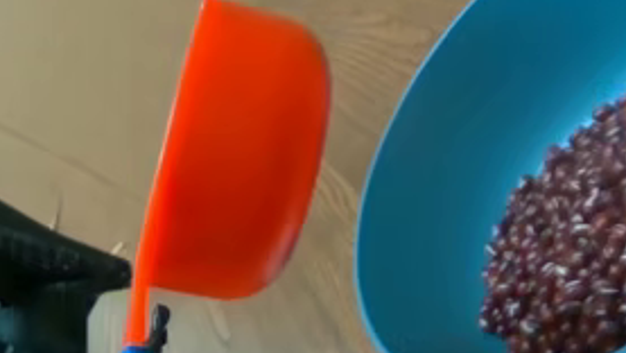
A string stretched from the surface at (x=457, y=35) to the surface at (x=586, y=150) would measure 6.4 cm.
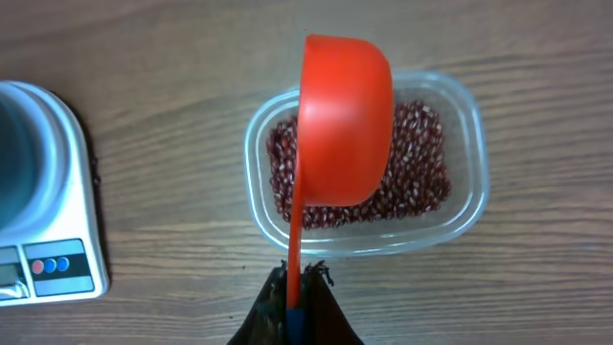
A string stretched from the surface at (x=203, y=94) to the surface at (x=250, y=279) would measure 18.2 cm.
